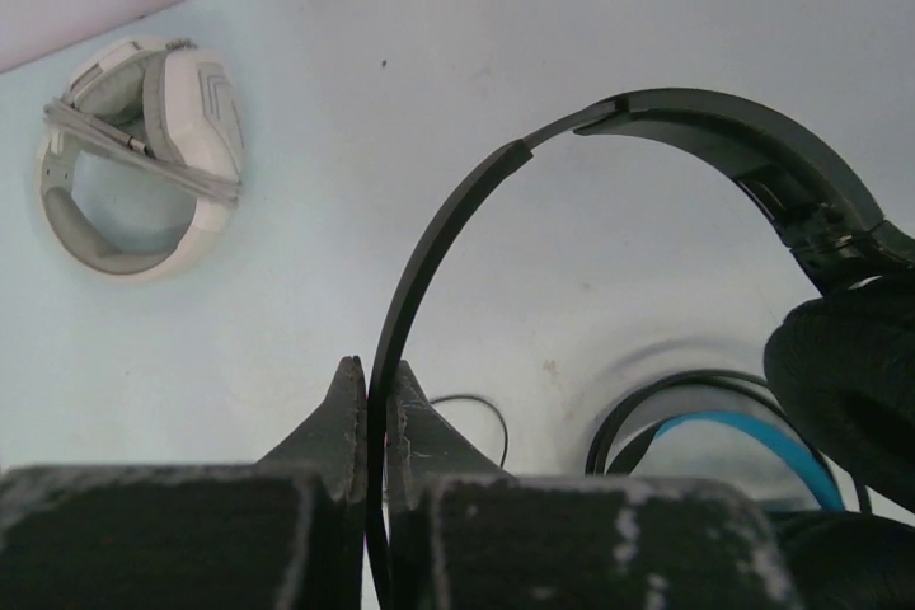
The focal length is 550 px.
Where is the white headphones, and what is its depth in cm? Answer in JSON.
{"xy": [144, 111], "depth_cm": 41.5}
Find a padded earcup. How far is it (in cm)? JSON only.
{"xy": [162, 146], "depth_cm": 41.8}
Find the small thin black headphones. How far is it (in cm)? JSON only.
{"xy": [843, 355], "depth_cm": 13.0}
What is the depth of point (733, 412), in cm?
40.5
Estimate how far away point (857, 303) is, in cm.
12.8
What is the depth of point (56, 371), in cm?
50.1
